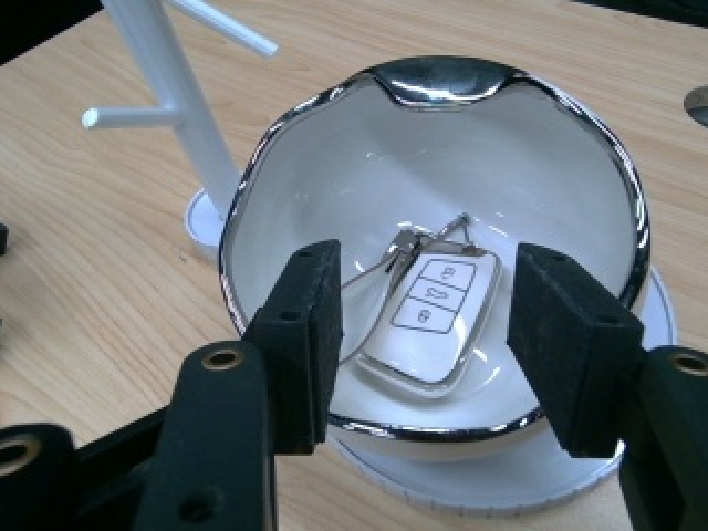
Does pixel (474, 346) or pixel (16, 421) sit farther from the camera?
Pixel (16, 421).
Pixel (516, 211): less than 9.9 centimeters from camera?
No.
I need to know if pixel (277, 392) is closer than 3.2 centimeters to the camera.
No.
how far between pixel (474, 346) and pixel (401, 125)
8.9 centimeters.
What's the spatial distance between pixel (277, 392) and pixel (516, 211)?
13.9 centimeters.
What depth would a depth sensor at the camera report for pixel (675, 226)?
23.5 centimeters.
